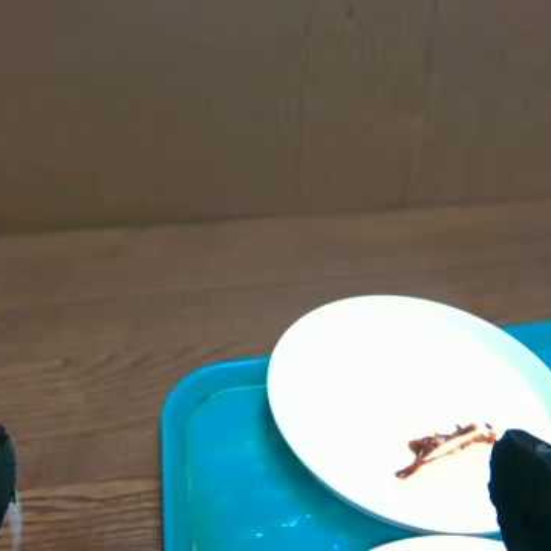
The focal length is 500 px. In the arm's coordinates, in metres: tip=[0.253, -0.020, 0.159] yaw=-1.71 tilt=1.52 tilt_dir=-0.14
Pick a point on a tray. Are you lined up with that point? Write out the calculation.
Tray: at (219, 458)
Going straight down, the gripper lands: below the image
Gap right in the image ≈ -0.020 m
Gap up in the image ≈ 0.141 m
Image right, in the arm's axes = (cos(yaw), sin(yaw)) = (cos(-1.71), sin(-1.71)) = (-0.139, -0.990)
Image up, in the arm's axes = (-sin(yaw), cos(yaw)) = (0.990, -0.139)
Move = gap right × image right + gap up × image up = -0.020 × (-0.139, -0.990) + 0.141 × (0.990, -0.139) = (0.142, 0.000) m
Target = tip + move = (0.253, -0.020) + (0.142, 0.000) = (0.395, -0.020) m
Length of the move = √(0.142² + 0.000²) = 0.142 m
Lined up (within 0.02 m)? 0.142 ≥ 0.02, so no
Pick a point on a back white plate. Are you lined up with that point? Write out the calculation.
Back white plate: at (412, 401)
Going straight down, the gripper lands: below the image
Gap right in the image ≈ 0.105 m
Gap up in the image ≈ 0.179 m
Image right, in the arm's axes = (cos(yaw), sin(yaw)) = (cos(-1.71), sin(-1.71)) = (-0.139, -0.990)
Image up, in the arm's axes = (-sin(yaw), cos(yaw)) = (0.990, -0.139)
Move = gap right × image right + gap up × image up = 0.105 × (-0.139, -0.990) + 0.179 × (0.990, -0.139) = (0.163, -0.129) m
Target = tip + move = (0.253, -0.020) + (0.163, -0.129) = (0.416, -0.149) m
Length of the move = √(0.163² + (-0.129)²) = 0.208 m
Lined up (within 0.02 m)? 0.208 ≥ 0.02, so no
